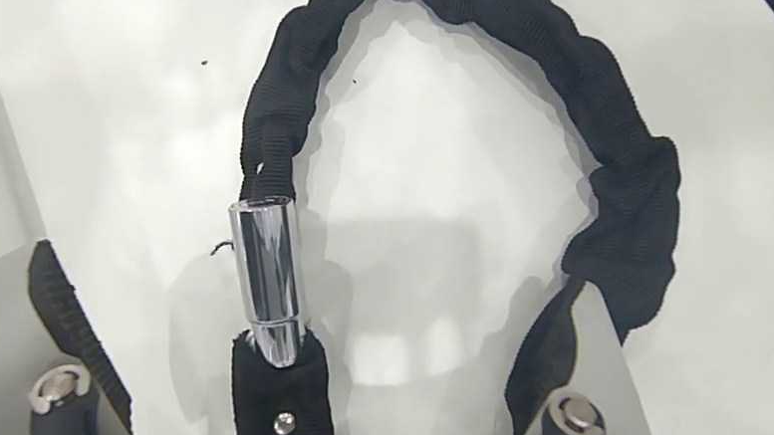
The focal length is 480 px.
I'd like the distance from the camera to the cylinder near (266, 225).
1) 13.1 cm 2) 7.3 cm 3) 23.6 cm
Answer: 1
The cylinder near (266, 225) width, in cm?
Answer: 1.7 cm
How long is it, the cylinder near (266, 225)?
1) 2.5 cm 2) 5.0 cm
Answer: 2
